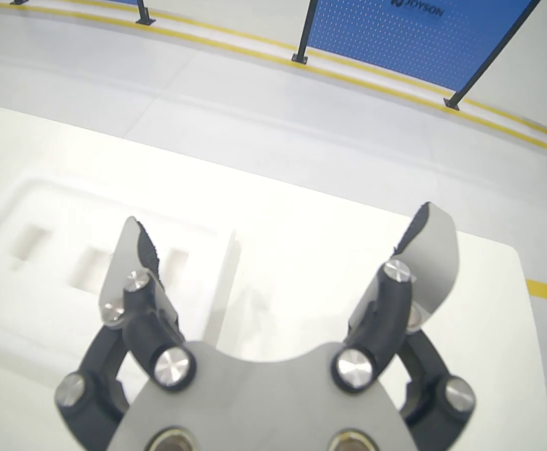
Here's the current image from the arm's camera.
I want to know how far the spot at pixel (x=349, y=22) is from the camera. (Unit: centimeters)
161.3 centimeters
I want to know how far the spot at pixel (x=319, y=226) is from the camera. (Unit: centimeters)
36.5 centimeters
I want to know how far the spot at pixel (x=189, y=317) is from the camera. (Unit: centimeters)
28.0 centimeters
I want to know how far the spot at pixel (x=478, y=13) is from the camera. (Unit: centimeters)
135.6 centimeters
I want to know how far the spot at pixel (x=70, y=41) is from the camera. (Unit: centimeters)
157.2 centimeters
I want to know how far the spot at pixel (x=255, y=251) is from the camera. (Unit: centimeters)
33.2 centimeters
